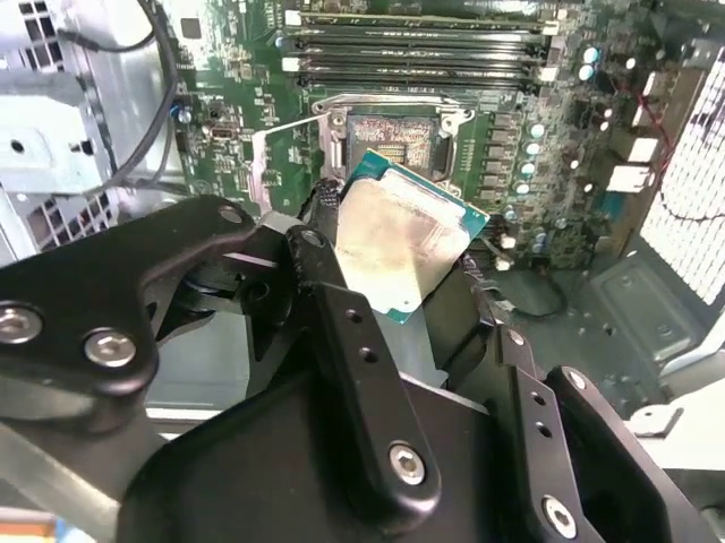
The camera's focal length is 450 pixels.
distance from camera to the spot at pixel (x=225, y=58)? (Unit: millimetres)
About 269 millimetres.
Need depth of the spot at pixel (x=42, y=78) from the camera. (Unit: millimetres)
Roughly 232 millimetres from the viewpoint.
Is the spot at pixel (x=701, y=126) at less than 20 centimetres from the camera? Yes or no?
no
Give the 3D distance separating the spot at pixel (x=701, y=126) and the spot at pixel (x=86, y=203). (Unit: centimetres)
Close to 37.9 centimetres.
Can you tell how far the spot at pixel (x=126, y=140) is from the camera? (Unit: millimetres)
Roughly 313 millimetres.
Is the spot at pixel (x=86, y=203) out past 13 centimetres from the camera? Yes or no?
yes
